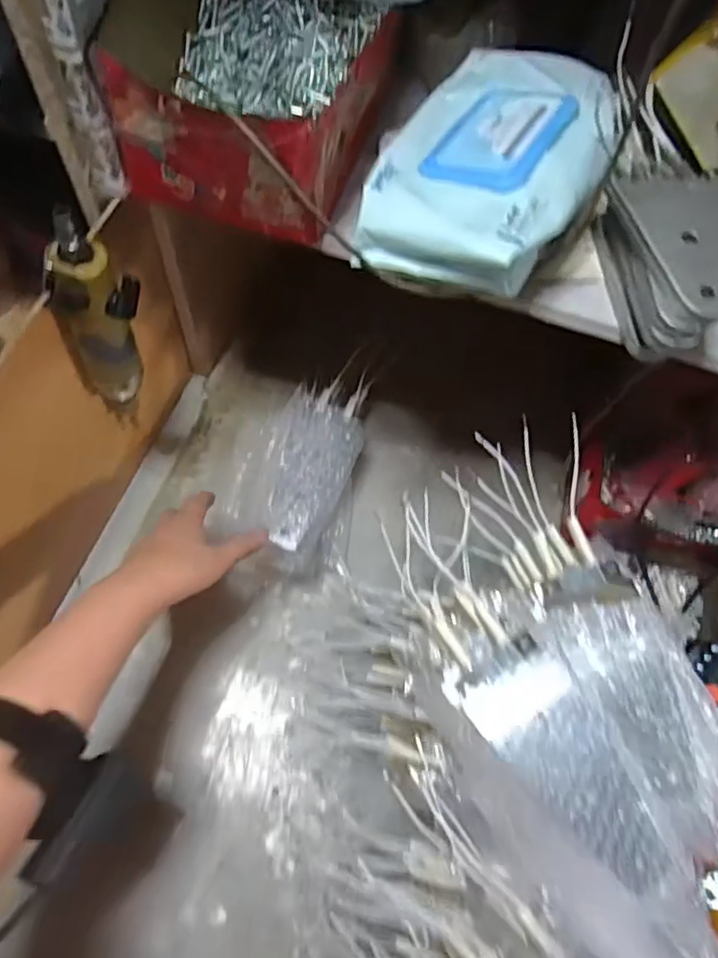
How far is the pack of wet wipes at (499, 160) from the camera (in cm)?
36.6
